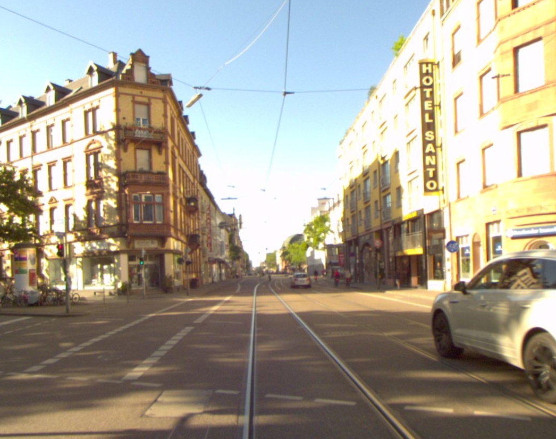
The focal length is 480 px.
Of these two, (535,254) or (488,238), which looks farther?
(488,238)

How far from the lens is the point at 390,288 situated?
3731 centimetres

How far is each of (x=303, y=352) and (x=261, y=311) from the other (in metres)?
9.89

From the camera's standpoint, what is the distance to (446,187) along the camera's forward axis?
28528 millimetres

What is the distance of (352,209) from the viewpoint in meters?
55.5

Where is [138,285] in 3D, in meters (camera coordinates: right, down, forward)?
(-11.40, 5.35, 37.93)

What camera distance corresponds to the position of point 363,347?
10.1m

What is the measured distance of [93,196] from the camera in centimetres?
3839

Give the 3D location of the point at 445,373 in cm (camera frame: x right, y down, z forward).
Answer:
(254, 237, 735)

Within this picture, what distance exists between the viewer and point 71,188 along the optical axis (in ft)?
133

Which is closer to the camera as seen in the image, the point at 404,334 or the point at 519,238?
the point at 404,334

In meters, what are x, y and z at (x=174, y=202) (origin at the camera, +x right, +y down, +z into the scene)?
(-8.81, -1.32, 39.93)

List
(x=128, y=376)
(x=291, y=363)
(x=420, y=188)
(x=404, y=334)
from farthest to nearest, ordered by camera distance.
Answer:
(x=420, y=188)
(x=404, y=334)
(x=291, y=363)
(x=128, y=376)

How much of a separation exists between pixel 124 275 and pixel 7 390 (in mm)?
30037

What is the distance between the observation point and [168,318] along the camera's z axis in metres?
17.7

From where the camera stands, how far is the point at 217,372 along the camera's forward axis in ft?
25.7

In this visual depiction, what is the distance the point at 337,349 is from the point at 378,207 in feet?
120

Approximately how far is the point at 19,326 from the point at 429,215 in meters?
24.8

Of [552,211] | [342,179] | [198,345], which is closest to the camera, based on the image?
[198,345]

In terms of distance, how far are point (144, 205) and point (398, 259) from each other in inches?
797

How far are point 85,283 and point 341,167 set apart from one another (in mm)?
35514

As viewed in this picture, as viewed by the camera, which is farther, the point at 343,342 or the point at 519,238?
the point at 519,238

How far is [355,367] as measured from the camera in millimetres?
8111
